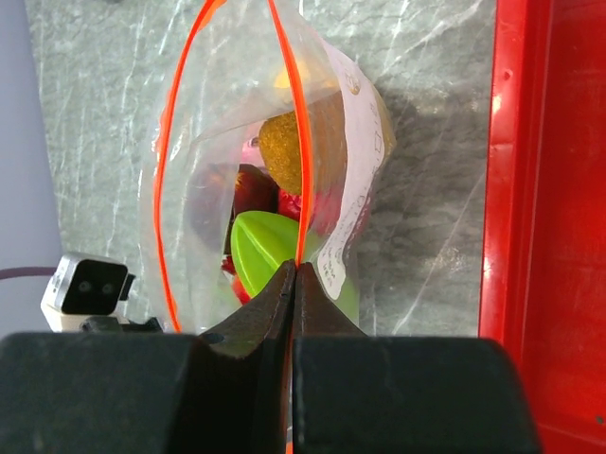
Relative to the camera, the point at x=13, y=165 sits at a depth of 59.2 cm.
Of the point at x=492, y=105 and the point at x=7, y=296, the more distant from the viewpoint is the point at x=7, y=296.
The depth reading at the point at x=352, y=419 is 3.0 cm.
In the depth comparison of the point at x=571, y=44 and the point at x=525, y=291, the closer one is the point at x=571, y=44.
